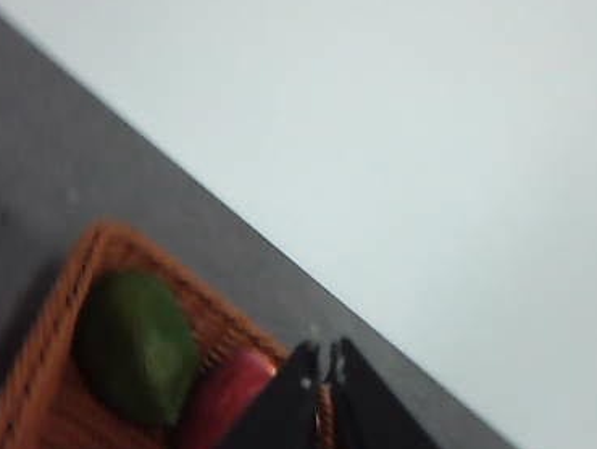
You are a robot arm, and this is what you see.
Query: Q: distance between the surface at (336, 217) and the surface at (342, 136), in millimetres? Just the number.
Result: 93
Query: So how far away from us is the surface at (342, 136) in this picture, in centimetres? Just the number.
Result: 76.2
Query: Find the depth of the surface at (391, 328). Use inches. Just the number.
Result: 34.1
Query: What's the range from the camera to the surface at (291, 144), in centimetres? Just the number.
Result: 76.4
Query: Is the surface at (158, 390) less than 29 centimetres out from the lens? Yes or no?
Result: no
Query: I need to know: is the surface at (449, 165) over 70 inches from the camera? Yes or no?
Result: no
